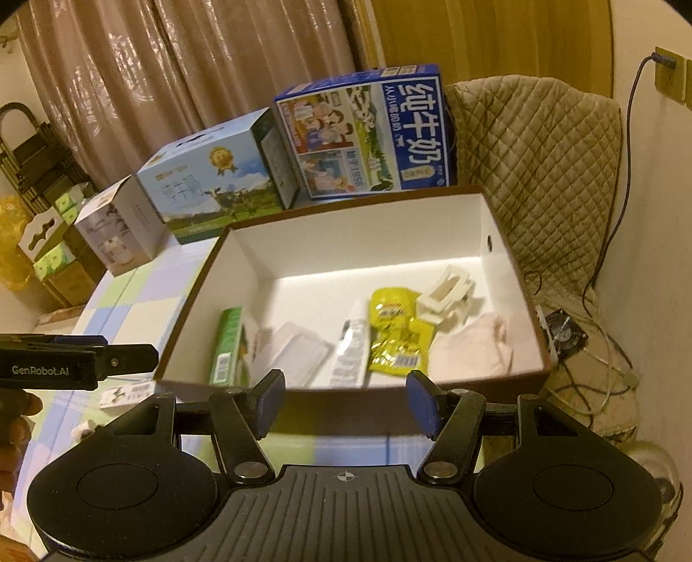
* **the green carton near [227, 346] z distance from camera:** 35.5 centimeters
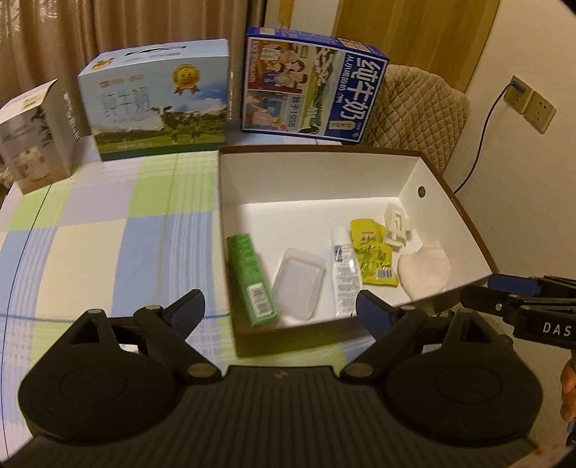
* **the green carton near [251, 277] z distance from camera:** 29.7 centimeters
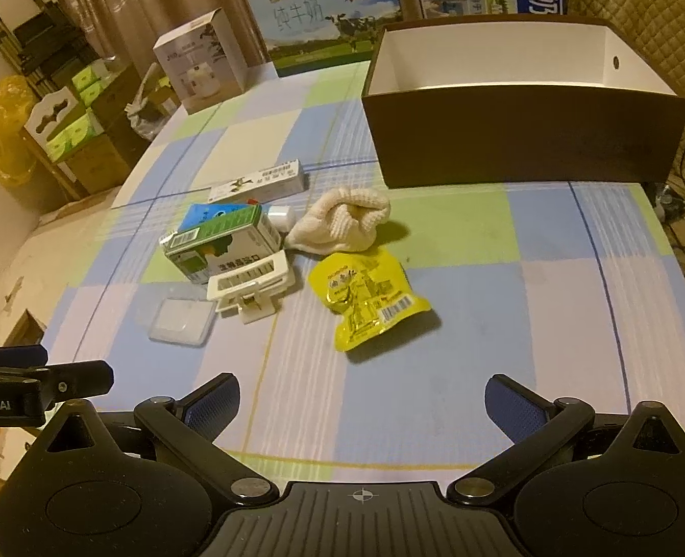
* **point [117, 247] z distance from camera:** 51.8 centimeters
